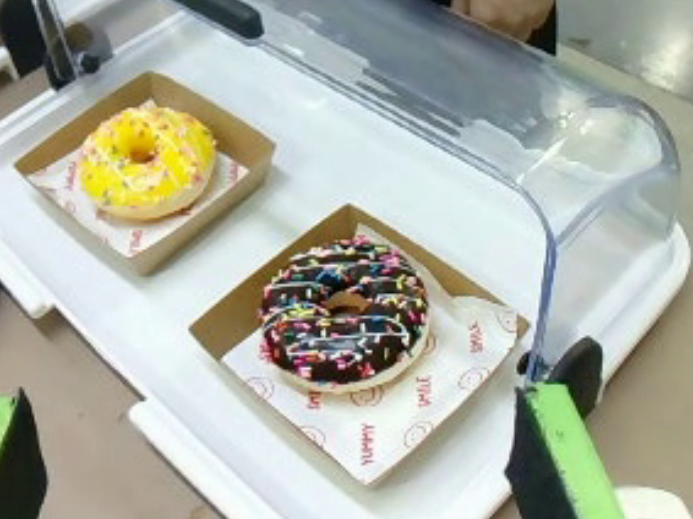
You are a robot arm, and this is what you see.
I'm about to grab the yellow donut near (148,160). How wide is it? Measure in centimetres.

9.5 cm

Tell me how far into the scene the square brown cardboard holder near (241,138) sits, measured from the camera. Measure in centimetres.

60.4 cm

What is the true 3D distance from the square brown cardboard holder near (241,138) to the yellow donut near (148,160)? Measure in centimetres.

6.7 cm

